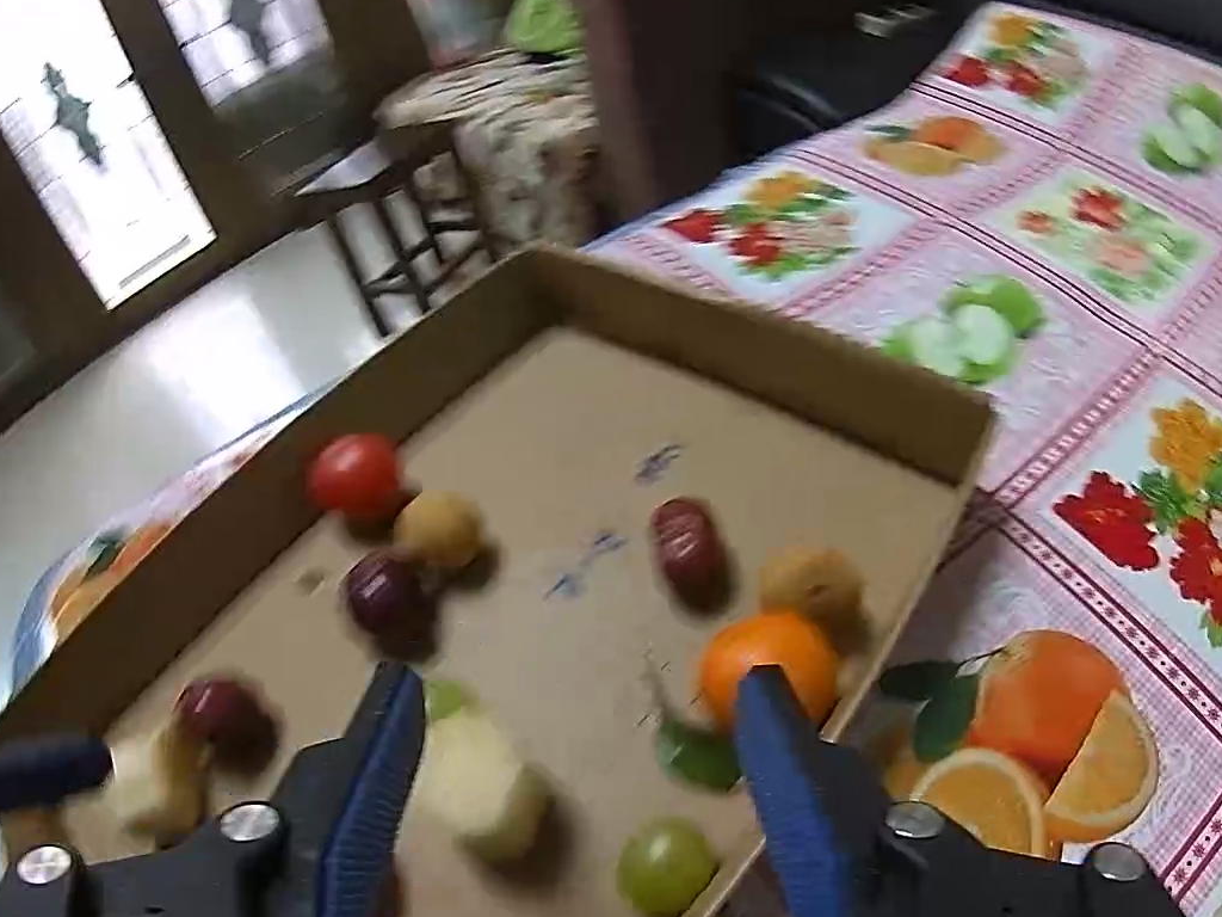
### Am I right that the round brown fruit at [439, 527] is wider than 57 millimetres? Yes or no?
No

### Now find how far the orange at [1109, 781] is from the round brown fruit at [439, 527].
Approximately 211 millimetres

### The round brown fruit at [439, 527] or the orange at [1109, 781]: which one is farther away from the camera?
The round brown fruit

